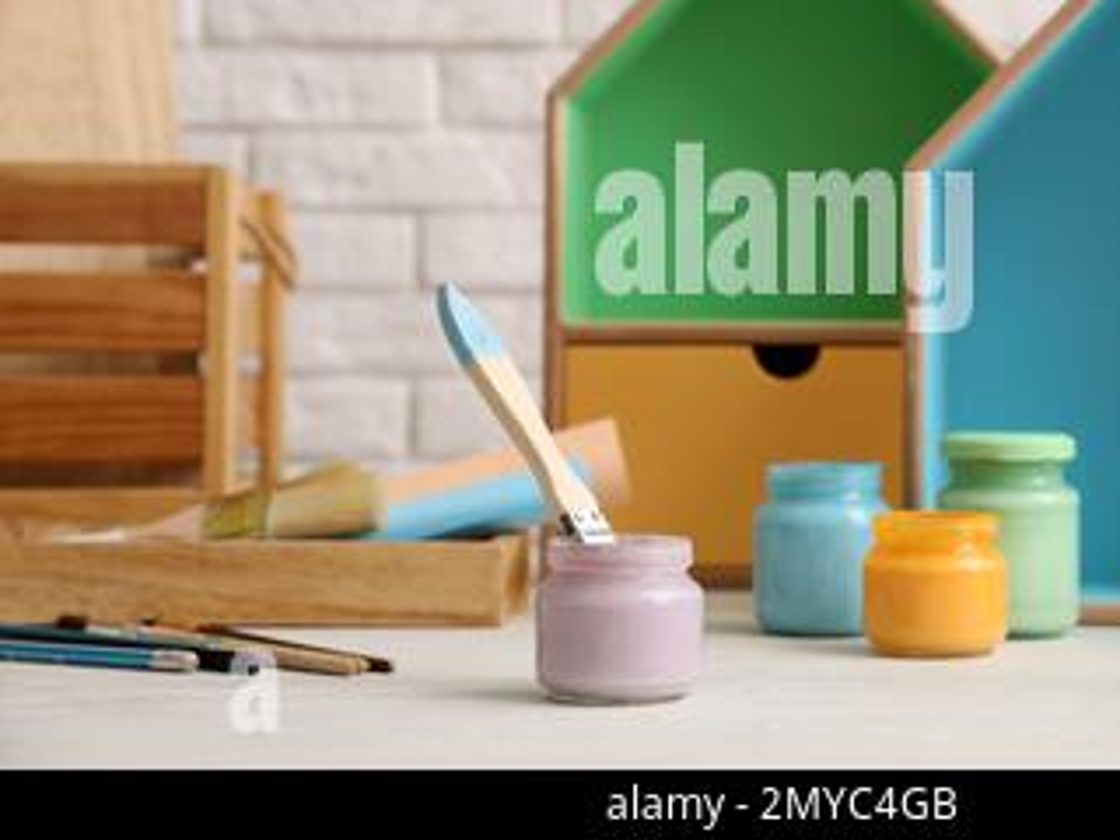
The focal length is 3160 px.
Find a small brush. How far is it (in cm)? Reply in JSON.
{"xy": [519, 414], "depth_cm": 124.1}
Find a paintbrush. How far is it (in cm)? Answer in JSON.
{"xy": [271, 512], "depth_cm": 140.4}
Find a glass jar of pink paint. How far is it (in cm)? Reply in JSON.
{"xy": [621, 621], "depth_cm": 118.6}
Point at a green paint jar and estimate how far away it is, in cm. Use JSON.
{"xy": [1023, 519], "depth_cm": 136.1}
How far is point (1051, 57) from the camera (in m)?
1.465
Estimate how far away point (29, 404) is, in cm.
155.1
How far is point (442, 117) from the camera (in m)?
1.930
